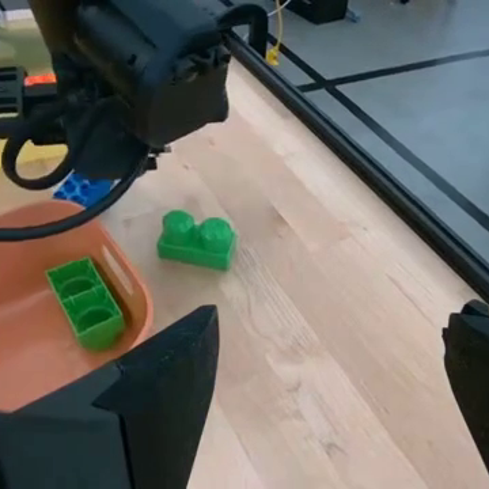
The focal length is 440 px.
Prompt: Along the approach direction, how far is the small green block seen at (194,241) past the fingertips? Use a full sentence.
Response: Along where the gripper points, the separation between its tips and the small green block seen at (194,241) is 26.1cm.

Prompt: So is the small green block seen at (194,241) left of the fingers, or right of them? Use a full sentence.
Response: Horizontally, the small green block seen at (194,241) is offset from the gripper to the left.

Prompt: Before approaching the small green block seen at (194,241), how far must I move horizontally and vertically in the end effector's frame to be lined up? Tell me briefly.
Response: Move the gripper 8.9cm left and 7.4cm down.

